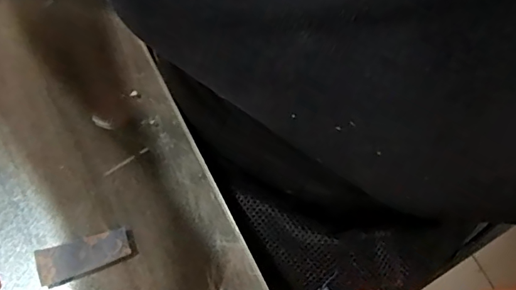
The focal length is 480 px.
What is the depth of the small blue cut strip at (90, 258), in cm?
31.3
